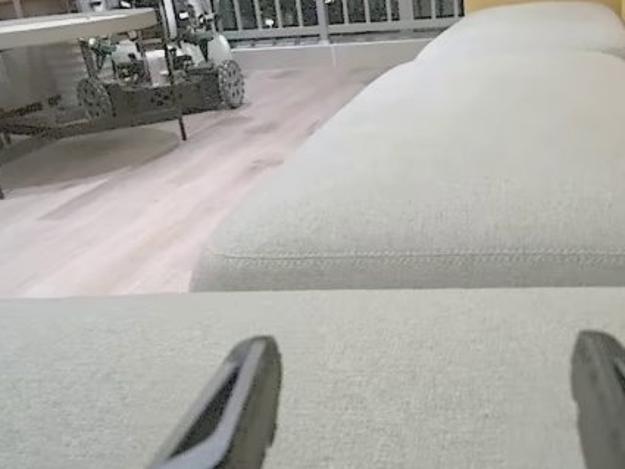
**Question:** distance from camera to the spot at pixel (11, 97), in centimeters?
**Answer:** About 351.8 cm

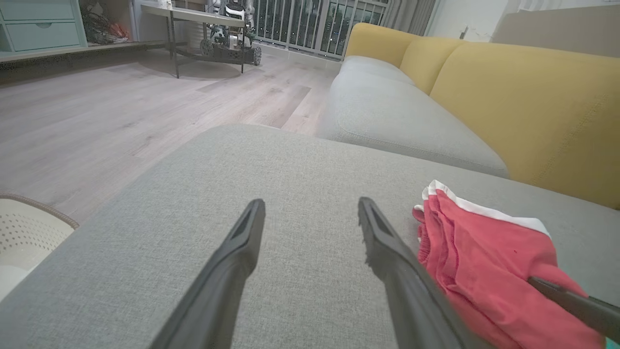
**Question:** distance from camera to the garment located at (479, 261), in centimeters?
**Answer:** About 21.5 cm

